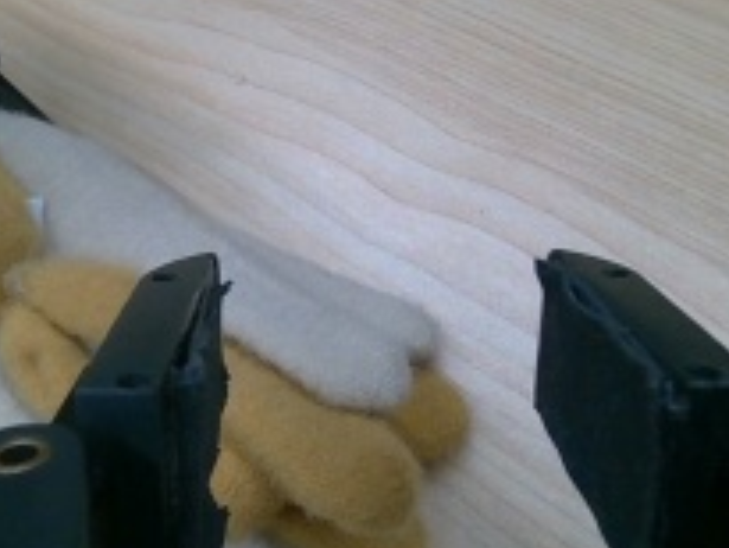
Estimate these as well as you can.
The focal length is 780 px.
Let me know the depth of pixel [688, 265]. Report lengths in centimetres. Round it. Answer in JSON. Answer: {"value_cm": 20}
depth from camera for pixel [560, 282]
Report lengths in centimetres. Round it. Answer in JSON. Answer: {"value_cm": 9}
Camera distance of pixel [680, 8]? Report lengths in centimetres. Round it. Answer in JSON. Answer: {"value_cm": 24}
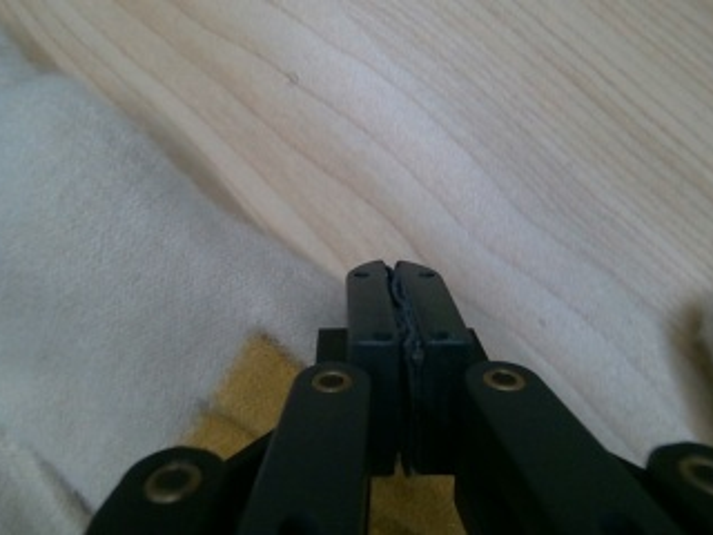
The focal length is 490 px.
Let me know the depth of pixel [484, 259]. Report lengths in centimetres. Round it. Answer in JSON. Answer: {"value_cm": 12}
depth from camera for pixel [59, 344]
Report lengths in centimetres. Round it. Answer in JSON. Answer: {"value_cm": 9}
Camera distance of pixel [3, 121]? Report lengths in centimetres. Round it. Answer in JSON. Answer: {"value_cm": 12}
